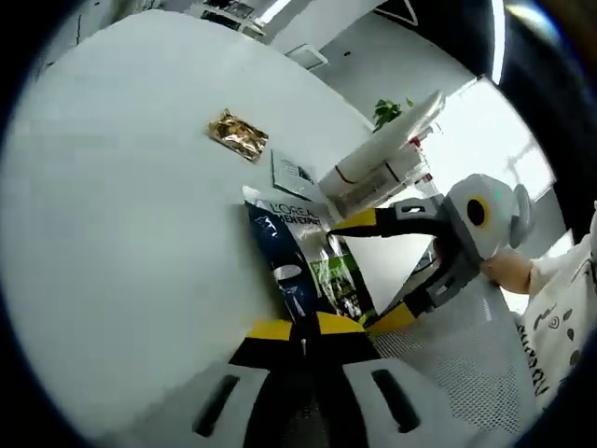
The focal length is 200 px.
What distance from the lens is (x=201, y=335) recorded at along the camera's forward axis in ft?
0.267

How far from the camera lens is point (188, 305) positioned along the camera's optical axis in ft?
0.281

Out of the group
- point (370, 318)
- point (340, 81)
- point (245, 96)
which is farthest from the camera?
point (340, 81)

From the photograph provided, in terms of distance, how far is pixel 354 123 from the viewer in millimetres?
730

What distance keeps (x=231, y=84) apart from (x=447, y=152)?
259.2 cm

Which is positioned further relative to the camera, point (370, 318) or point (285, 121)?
point (285, 121)

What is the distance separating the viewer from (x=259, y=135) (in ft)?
0.675

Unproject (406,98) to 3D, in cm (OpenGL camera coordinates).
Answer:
(140.0, 170.3, -201.8)

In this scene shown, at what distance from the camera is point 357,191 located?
8.68 inches

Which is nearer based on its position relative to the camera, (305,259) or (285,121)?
(305,259)

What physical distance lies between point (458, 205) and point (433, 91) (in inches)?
113.01

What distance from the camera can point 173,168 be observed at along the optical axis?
116 millimetres

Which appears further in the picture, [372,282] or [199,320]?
[372,282]

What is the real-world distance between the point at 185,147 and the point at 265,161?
0.273 ft

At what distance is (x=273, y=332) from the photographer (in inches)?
3.23

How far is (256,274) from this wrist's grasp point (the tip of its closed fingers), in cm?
3.3

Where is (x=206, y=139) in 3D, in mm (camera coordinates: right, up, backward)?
(-86, 75, -150)

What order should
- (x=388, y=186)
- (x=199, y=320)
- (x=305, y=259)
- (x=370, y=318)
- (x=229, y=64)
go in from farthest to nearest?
(x=229, y=64)
(x=388, y=186)
(x=370, y=318)
(x=305, y=259)
(x=199, y=320)

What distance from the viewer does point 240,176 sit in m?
0.157

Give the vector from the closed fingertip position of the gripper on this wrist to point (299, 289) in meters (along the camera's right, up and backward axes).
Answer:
(0.000, 0.006, -0.004)

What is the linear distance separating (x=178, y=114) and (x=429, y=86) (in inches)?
118.46

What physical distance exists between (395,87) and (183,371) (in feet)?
10.265

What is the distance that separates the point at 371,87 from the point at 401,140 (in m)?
2.965

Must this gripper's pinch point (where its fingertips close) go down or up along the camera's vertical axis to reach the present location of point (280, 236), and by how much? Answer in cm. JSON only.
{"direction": "up", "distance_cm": 4.2}

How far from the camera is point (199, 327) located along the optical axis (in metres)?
0.083

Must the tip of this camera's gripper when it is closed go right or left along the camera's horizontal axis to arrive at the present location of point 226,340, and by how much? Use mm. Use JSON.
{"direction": "left", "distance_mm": 40}

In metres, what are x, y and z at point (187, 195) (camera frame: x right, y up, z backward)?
(-0.078, 0.019, -0.116)
